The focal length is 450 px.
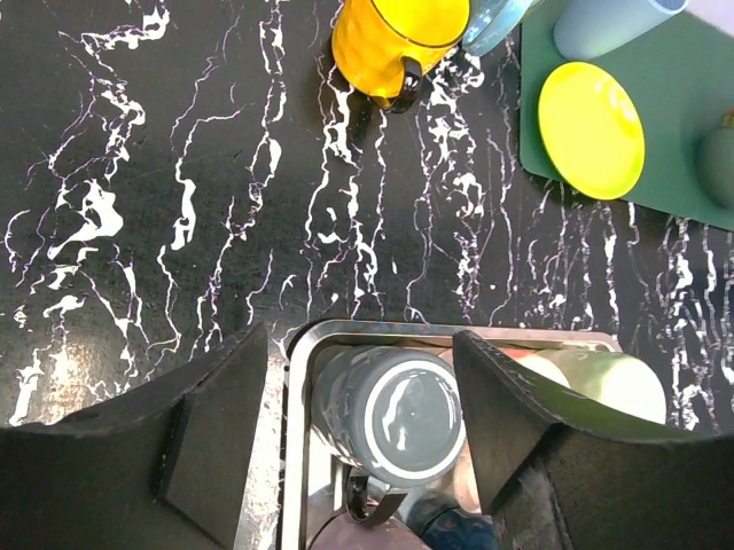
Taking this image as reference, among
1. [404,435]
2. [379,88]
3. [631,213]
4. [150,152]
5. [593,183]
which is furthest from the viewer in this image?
[631,213]

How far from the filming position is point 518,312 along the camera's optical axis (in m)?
0.425

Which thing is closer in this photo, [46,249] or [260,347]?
[260,347]

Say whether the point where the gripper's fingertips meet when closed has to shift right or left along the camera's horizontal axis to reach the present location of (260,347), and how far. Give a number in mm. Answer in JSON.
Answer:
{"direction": "left", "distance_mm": 31}

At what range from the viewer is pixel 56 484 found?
51mm

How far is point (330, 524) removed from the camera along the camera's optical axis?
1.069 ft

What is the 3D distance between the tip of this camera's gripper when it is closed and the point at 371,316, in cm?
21.6

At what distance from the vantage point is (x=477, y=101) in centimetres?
43.8

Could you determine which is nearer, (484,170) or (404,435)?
(404,435)

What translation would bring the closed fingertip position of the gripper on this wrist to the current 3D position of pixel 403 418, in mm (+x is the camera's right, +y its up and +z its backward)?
(23, -65, -120)

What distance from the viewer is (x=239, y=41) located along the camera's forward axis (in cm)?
35.0

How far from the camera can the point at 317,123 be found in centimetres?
36.8

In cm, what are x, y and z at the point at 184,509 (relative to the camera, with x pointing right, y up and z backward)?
(-3.3, -4.1, -7.9)

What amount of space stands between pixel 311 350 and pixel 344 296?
0.052m

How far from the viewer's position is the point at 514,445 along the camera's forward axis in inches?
3.58

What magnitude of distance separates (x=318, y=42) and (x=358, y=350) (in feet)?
0.853

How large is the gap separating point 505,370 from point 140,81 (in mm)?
332

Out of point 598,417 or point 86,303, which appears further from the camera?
point 86,303

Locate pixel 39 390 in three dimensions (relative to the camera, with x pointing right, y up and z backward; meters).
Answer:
(-0.203, -0.068, -0.272)

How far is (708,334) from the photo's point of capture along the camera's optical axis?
1.749 ft

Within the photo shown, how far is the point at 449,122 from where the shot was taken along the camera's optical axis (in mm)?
420

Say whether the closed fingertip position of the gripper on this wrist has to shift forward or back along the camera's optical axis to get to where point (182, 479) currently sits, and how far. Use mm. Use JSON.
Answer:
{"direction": "back", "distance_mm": 70}

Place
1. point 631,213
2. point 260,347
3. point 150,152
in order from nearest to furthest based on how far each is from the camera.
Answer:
point 260,347 < point 150,152 < point 631,213

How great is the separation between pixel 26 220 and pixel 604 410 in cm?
33.3

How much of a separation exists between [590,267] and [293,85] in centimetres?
34.6

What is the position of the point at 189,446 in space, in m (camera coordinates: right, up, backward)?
(-0.033, -0.031, -0.081)
